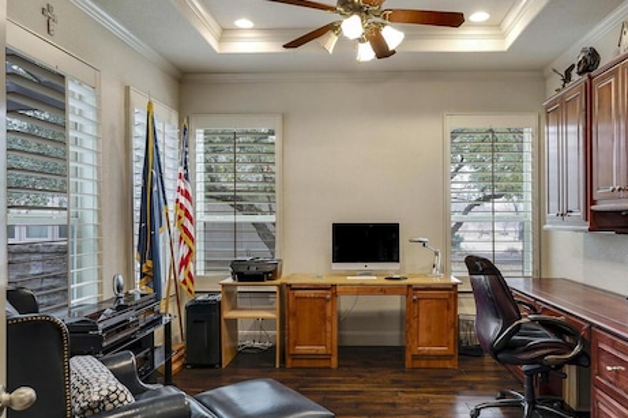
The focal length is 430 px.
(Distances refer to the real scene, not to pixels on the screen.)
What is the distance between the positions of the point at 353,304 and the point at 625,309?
2.63m

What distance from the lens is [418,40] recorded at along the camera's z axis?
3968 mm

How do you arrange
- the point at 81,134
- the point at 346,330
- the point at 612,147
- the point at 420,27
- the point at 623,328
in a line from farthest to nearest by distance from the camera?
the point at 346,330, the point at 420,27, the point at 81,134, the point at 612,147, the point at 623,328

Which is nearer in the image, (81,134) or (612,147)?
(612,147)

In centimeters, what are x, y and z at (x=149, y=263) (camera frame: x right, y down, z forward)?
(-125, 43, 348)

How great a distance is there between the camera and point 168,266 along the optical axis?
4268 millimetres

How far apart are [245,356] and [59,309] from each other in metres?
1.97

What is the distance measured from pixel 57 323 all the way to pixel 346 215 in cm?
336

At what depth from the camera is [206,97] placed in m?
4.88

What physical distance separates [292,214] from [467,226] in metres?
1.89

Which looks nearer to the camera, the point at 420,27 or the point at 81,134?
the point at 81,134

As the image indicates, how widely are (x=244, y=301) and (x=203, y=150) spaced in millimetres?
1691

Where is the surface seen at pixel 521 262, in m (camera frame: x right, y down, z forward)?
(2.20, 0.57, 4.36)

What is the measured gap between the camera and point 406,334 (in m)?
3.87

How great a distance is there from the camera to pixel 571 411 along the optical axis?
8.99ft

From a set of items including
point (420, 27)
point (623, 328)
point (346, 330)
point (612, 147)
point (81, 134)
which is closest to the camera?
point (623, 328)

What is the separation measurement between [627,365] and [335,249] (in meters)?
2.83

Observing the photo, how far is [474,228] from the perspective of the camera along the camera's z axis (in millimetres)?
4442

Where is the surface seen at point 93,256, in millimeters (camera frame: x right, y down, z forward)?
(-1555, 347, 3277)

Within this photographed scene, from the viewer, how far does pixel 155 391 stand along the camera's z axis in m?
2.24

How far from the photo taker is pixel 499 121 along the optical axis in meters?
4.42

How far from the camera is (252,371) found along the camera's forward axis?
3948 millimetres

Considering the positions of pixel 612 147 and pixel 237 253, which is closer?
pixel 612 147
